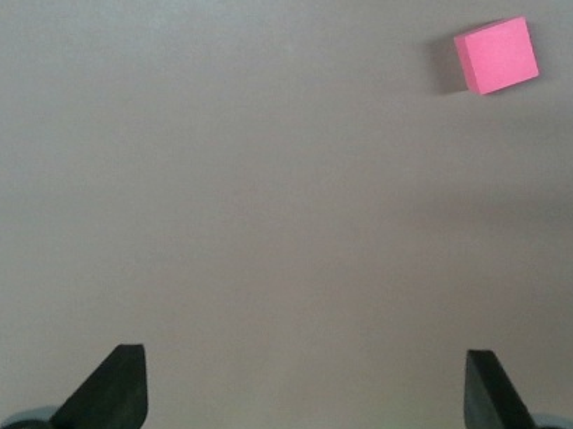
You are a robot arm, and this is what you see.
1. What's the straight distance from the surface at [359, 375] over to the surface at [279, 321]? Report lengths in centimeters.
12.1 centimeters
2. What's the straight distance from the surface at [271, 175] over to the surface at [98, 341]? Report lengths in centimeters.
31.3 centimeters
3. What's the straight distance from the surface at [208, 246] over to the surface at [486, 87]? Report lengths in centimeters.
36.2 centimeters
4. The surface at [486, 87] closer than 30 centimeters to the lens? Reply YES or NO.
NO
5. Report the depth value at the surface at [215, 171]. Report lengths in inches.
24.8 inches
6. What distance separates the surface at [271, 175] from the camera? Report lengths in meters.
0.623 meters
